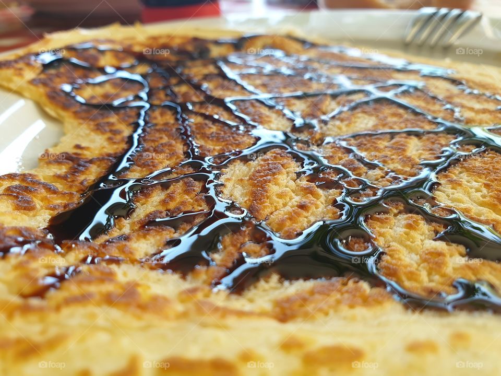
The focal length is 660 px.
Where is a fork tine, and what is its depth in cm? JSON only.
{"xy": [464, 25], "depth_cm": 32.9}
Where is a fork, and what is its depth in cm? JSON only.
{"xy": [440, 26], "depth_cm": 33.2}
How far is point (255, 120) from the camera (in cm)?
26.3
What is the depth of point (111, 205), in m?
0.22
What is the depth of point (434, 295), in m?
0.20
